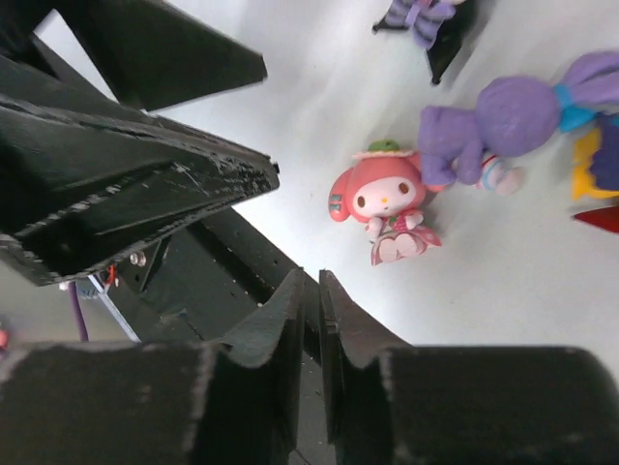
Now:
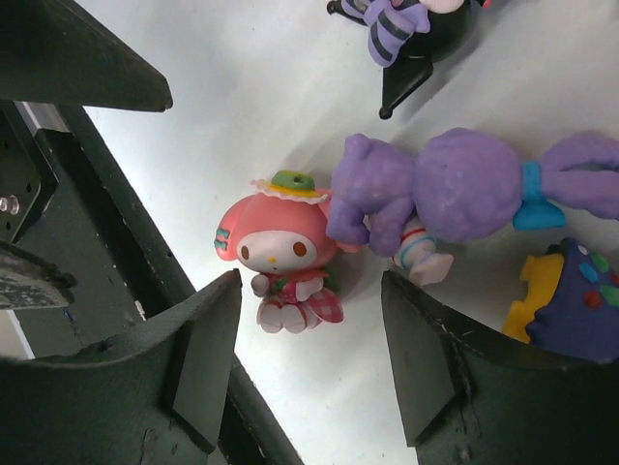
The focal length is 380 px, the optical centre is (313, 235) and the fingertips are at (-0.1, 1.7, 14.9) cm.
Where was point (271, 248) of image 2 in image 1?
[382, 191]
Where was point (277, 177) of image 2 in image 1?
[372, 146]
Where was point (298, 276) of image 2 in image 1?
[403, 212]
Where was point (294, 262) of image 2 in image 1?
[400, 199]
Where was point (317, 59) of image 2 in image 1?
[371, 71]
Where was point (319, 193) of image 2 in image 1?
[404, 151]
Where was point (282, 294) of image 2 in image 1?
[394, 228]
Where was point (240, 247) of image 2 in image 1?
[356, 199]
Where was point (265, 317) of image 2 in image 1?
[382, 251]
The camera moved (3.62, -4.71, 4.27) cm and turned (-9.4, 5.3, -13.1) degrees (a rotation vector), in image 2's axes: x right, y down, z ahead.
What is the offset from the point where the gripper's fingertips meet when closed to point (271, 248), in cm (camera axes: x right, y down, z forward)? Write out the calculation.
Same point in image 1: (382, 191)
Lens distortion: small
Corrected for the turn = (382, 191) rotated by (9.4, -5.3, 13.1) degrees = (363, 141)
Parallax in y = 141 - 248 = -107 px
Pixels from centre = 141 - 235 = -94 px
Depth = (focal length × move down - pixels from centre × move ahead) / parallax = (380 × (-4.71) - (-94) × 4.27) / (-107) = (-1789.8 - (-401.38)) / (-107) = -1388.42 / (-107) = 13.0 cm
Right of the camera = (x - centre x) × depth / focal length = (271 - 313) × 13.0 / 380 = -1.4 cm
Down from the camera = (y - centre y) × depth / focal length = (248 - 235) × 13.0 / 380 = 0.4 cm
Offset = (right, down, depth) - fingertips = (-1.4, 0.4, 13.0) - (-0.1, 1.7, 14.9) = (-1.3, -1.3, -1.9) cm
Is that point where the fingertips would close? no
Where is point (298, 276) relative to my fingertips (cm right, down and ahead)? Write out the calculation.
Same point in image 1: (403, 212)
Lens distortion: small
Corrected for the turn = (403, 212) rotated by (9.4, -5.3, 13.1) degrees = (378, 167)
Parallax in y = 167 - 276 = -109 px
Pixels from centre = 167 - 235 = -68 px
Depth = (focal length × move down - pixels from centre × move ahead) / parallax = (380 × (-4.71) - (-68) × 4.27) / (-109) = (-1789.8 - (-290.36)) / (-109) = -1499.44 / (-109) = 13.8 cm
Right of the camera = (x - centre x) × depth / focal length = (298 - 313) × 13.8 / 380 = -0.5 cm
Down from the camera = (y - centre y) × depth / focal length = (276 - 235) × 13.8 / 380 = 1.5 cm
Offset = (right, down, depth) - fingertips = (-0.5, 1.5, 13.8) - (-0.1, 1.7, 14.9) = (-0.4, -0.2, -1.1) cm
Is that point where the fingertips would close? maybe
